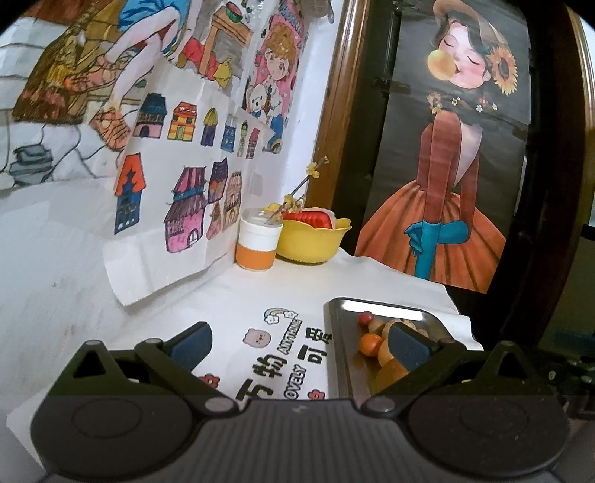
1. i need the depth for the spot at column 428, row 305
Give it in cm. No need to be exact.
54
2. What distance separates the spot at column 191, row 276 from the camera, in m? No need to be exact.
0.40
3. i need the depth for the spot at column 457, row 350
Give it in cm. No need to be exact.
8
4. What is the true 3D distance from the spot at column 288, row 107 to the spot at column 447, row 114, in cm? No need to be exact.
61
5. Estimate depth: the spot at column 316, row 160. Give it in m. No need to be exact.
0.72
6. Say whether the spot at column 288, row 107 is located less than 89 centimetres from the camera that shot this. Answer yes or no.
yes
